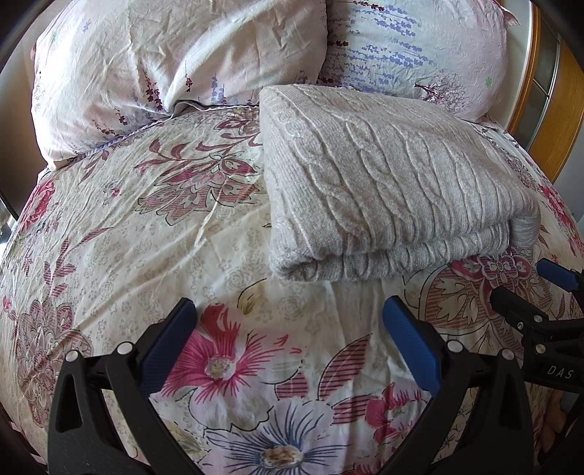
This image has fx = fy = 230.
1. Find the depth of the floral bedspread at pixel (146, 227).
5.6 inches.
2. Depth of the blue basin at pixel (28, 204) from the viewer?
Blue basin not visible.
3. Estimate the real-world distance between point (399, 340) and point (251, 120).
10.2 inches.
